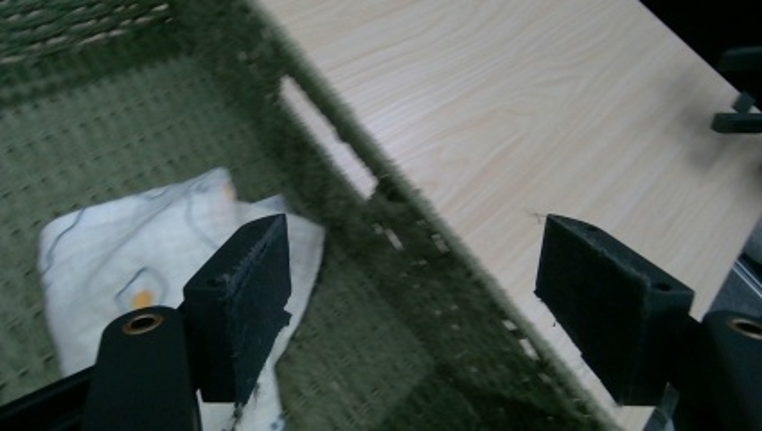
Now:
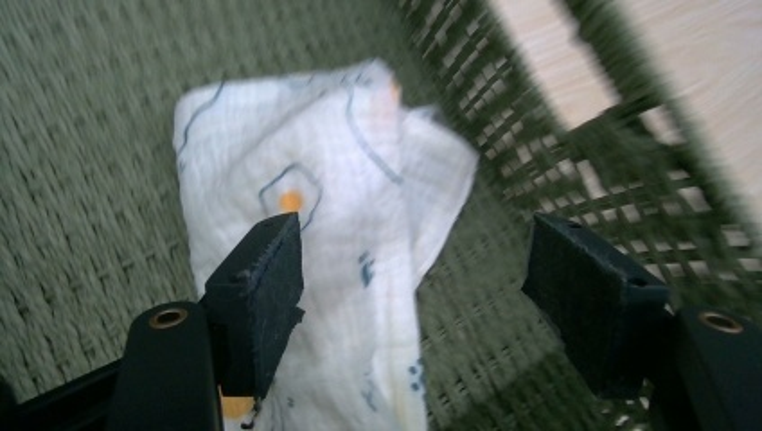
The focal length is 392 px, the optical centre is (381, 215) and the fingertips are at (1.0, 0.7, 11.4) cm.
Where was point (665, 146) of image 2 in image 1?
[407, 208]
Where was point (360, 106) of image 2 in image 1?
[199, 210]
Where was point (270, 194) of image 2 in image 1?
[125, 296]
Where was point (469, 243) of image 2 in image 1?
[331, 303]
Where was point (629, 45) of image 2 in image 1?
[364, 142]
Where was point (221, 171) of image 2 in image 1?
[82, 284]
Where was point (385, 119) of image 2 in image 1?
[223, 216]
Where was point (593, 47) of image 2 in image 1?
[350, 144]
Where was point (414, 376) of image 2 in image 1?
[276, 430]
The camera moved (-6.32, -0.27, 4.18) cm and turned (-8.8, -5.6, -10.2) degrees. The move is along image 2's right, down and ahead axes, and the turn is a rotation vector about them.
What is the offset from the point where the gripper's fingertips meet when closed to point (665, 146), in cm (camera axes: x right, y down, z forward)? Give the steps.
Same point in image 1: (407, 208)
Lens distortion: small
Without the rotation = (407, 208) rotated by (8.8, 5.6, 10.2) degrees = (453, 155)
Shift in x = 453 - 665 = -212 px
Pixels from centre = 453 - 381 = 72 px
Depth = (focal length · move right - pixels from centre · move ahead) / shift = (392 · (-6.32) - 72 · 4.18) / (-212) = (-2477.44 - 300.96) / (-212) = -2778.4 / (-212) = 13.1 cm
Right of the camera = (x - centre x) · depth / focal length = (665 - 381) · 13.1 / 392 = 9.5 cm
Down from the camera = (y - centre y) · depth / focal length = (146 - 215) · 13.1 / 392 = -2.3 cm
From the fingertips = (right, down, depth) - fingertips = (9.5, -2.3, 13.1) - (1.0, 0.7, 11.4) = (8.5, -3.0, 1.7) cm
Between the fingers? no
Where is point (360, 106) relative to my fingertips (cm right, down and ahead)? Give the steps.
Same point in image 1: (199, 210)
Lens distortion: small
Without the rotation = (199, 210) rotated by (8.8, 5.6, 10.2) degrees = (249, 122)
Shift in x = 249 - 360 = -111 px
Pixels from centre = 249 - 381 = -132 px
Depth = (focal length · move right - pixels from centre · move ahead) / shift = (392 · (-6.32) - (-132) · 4.18) / (-111) = (-2477.44 - (-551.76)) / (-111) = -1925.68 / (-111) = 17.3 cm
Right of the camera = (x - centre x) · depth / focal length = (360 - 381) · 17.3 / 392 = -0.9 cm
Down from the camera = (y - centre y) · depth / focal length = (106 - 215) · 17.3 / 392 = -4.8 cm
From the fingertips = (right, down, depth) - fingertips = (-0.9, -4.8, 17.3) - (1.0, 0.7, 11.4) = (-1.9, -5.5, 5.9) cm
Between the fingers? no
